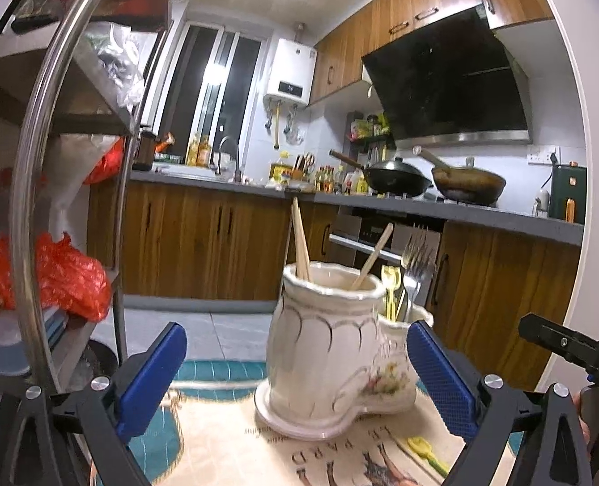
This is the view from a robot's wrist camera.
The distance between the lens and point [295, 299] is 20.0 centimeters.
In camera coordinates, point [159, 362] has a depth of 8.3 centimeters.
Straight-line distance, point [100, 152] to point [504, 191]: 156.3 centimeters.
